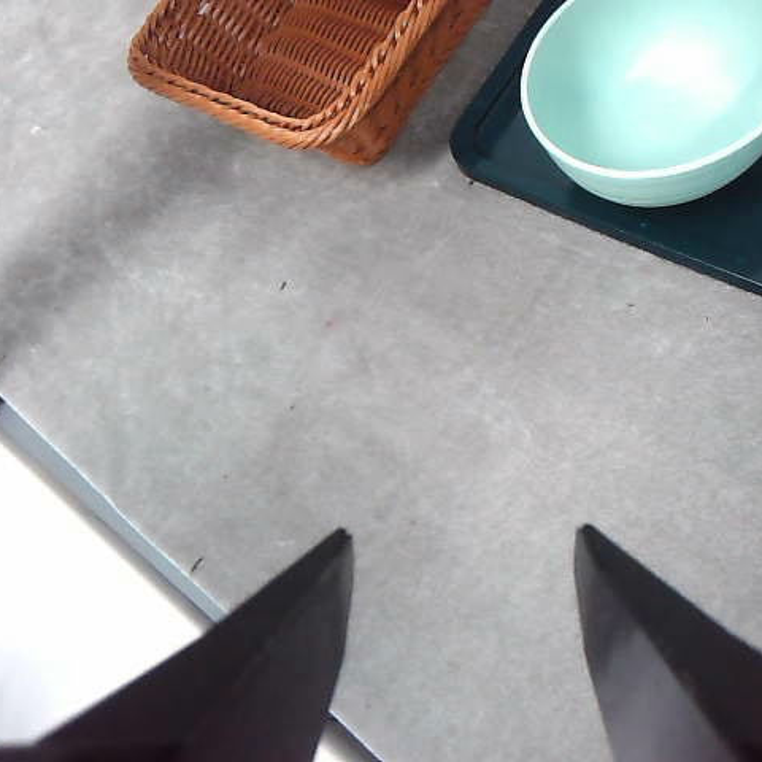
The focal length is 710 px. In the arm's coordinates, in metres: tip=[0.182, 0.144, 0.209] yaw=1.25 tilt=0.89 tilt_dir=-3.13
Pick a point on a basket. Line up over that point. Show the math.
Basket: at (299, 64)
Going straight down, the gripper lands at: (637, 655)
Gap right in the picture ≈ -0.172 m
Gap up in the picture ≈ 0.355 m
Picture right, in the arm's axes = (cos(yaw), sin(yaw)) = (cos(1.25), sin(1.25)) = (0.315, 0.949)
Picture up, in the arm's axes = (-sin(yaw), cos(yaw)) = (-0.949, 0.315)
Move = gap right × picture right + gap up × picture up = -0.172 × (0.315, 0.949) + 0.355 × (-0.949, 0.315) = (-0.391, -0.051) m
Goal = tip + move = (0.182, 0.144) + (-0.391, -0.051) = (-0.209, 0.093) m
Length of the move = √((-0.391)² + (-0.051)²) = 0.394 m
Lined up before the move (within 0.02 m)? 0.394 ≥ 0.02, so no
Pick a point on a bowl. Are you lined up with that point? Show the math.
Bowl: at (662, 94)
Going straight down, the gripper lands at: (637, 655)
Gap right in the picture ≈ 0.041 m
Gap up in the picture ≈ 0.262 m
Picture right, in the arm's axes = (cos(yaw), sin(yaw)) = (cos(1.25), sin(1.25)) = (0.315, 0.949)
Picture up, in the arm's axes = (-sin(yaw), cos(yaw)) = (-0.949, 0.315)
Move = gap right × picture right + gap up × picture up = 0.041 × (0.315, 0.949) + 0.262 × (-0.949, 0.315) = (-0.236, 0.121) m
Goal = tip + move = (0.182, 0.144) + (-0.236, 0.121) = (-0.054, 0.265) m
Length of the move = √((-0.236)² + 0.121²) = 0.265 m
Lined up (within 0.02 m)? 0.265 ≥ 0.02, so no
